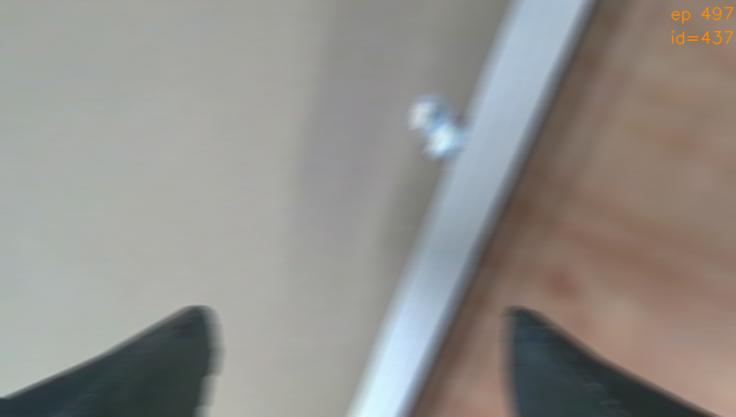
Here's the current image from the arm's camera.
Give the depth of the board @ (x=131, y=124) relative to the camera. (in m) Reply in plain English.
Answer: Seen from the camera, the board @ (x=131, y=124) lies at a depth of 0.220m.
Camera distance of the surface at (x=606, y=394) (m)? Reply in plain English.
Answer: The scene depth at the surface at (x=606, y=394) is 0.088m.
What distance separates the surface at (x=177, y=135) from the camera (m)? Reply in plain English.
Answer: As far as I can tell, the surface at (x=177, y=135) is 0.214m from the camera.
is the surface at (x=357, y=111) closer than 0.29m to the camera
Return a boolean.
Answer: True
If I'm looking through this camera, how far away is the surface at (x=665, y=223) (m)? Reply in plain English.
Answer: From the lens, the surface at (x=665, y=223) is about 0.162m away.
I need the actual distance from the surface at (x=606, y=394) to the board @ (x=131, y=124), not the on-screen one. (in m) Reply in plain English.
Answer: As the crow flies, the surface at (x=606, y=394) to the board @ (x=131, y=124) is 0.185m.
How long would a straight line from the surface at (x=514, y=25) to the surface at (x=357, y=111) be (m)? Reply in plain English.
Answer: From the surface at (x=514, y=25) to the surface at (x=357, y=111) it is 0.053m.
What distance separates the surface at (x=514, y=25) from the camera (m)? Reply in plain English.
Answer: The camera is separated from the surface at (x=514, y=25) by 0.155m.
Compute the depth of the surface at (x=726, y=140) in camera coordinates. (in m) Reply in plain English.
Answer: The distance between the lens and the surface at (x=726, y=140) is 0.151m.
